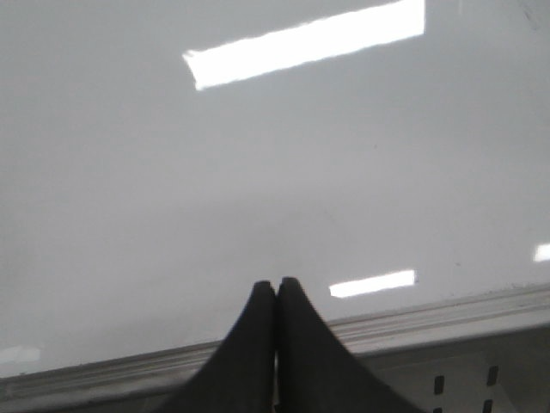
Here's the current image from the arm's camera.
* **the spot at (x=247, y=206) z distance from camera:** 23.9 cm.
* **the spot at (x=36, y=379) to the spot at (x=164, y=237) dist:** 9.9 cm.
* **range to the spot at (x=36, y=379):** 22.6 cm.
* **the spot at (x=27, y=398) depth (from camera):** 22.2 cm.
